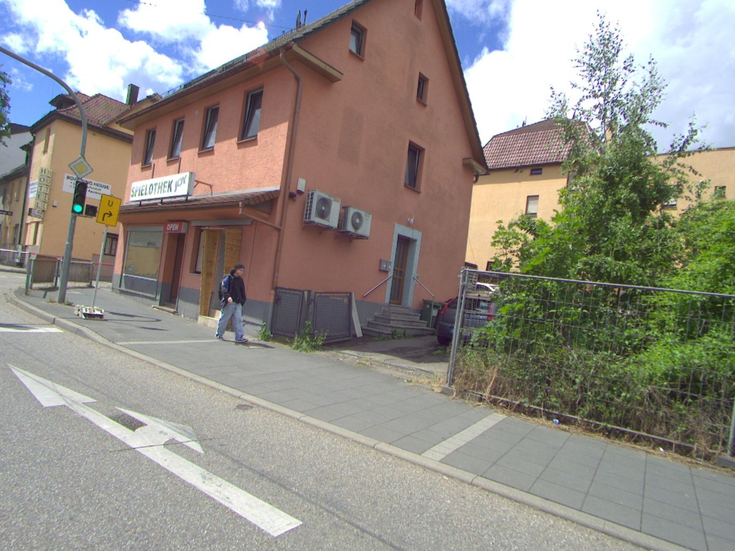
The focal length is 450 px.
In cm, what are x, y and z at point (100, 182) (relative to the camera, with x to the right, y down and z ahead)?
(-1595, -538, 2653)

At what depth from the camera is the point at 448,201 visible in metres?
16.0

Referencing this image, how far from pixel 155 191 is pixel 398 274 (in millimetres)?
7751

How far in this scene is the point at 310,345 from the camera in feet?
31.9

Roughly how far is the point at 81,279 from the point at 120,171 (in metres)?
12.5

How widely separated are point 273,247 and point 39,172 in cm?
2403

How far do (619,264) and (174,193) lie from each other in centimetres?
1081

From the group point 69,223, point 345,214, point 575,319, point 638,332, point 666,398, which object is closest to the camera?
point 666,398

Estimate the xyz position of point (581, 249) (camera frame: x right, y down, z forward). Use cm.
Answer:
(327, -38, 711)

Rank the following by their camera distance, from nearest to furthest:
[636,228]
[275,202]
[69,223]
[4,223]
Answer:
[636,228] < [275,202] < [69,223] < [4,223]

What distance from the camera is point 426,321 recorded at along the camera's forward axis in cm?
1481

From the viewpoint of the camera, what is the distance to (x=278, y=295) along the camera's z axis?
34.9 feet

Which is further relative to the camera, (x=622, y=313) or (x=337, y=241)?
(x=337, y=241)

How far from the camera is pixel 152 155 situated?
16.4 m

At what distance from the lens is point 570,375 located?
6.51m

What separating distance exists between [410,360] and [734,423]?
549 centimetres

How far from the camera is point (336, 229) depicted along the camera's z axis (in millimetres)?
11432

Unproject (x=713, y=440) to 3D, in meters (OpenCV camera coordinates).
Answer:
(4.19, 1.93, 5.64)

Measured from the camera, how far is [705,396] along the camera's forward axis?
19.5 ft

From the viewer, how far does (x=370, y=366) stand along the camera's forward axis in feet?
28.4

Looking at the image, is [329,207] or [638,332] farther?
[329,207]

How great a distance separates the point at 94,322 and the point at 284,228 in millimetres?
4506

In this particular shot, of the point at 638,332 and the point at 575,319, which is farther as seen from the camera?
the point at 638,332
